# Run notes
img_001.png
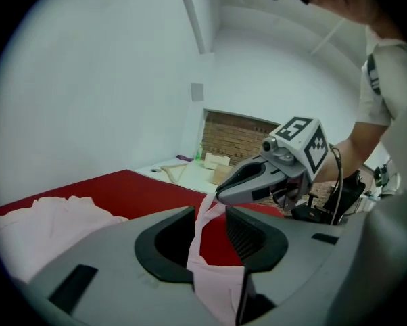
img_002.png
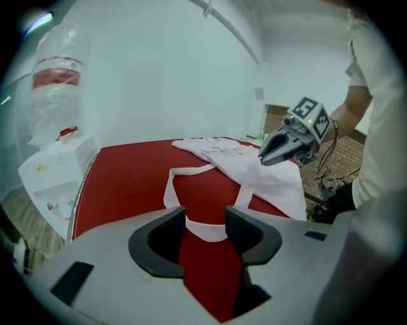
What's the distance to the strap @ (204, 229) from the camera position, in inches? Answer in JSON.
{"estimate_in": 5.3}

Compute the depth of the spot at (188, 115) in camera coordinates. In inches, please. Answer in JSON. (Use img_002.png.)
{"estimate_in": 28.3}

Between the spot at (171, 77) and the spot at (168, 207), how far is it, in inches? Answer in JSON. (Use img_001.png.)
{"estimate_in": 35.3}

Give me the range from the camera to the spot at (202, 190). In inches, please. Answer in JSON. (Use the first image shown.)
{"estimate_in": 18.3}

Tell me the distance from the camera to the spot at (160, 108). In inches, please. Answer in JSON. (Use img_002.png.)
{"estimate_in": 21.9}

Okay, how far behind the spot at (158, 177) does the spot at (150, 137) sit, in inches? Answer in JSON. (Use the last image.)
{"estimate_in": 13.1}

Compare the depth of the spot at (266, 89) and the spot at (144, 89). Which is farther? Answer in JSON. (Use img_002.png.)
{"estimate": "spot at (266, 89)"}

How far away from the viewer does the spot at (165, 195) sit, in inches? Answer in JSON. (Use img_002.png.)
{"estimate_in": 7.4}

